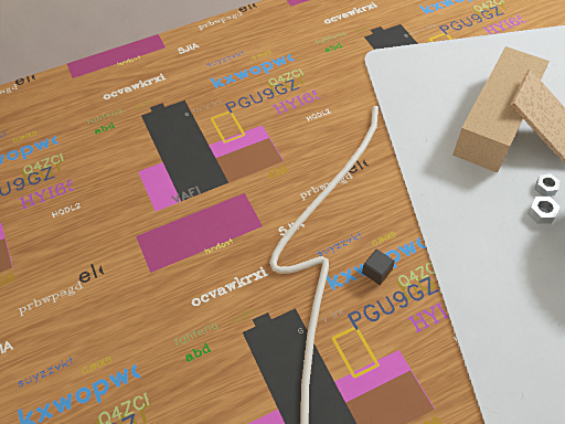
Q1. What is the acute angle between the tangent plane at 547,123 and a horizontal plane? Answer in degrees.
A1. 35

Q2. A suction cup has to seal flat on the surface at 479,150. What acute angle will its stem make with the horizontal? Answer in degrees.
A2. 0

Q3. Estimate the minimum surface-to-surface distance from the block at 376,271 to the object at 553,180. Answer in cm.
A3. 14.3

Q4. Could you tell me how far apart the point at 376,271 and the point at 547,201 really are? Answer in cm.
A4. 15.4

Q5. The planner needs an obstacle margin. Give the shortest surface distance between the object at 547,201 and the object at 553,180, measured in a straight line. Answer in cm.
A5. 0.7

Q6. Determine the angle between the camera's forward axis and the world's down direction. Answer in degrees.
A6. 33

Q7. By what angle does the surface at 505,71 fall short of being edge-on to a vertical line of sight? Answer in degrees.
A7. 90

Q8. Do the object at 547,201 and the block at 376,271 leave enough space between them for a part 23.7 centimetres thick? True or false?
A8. False

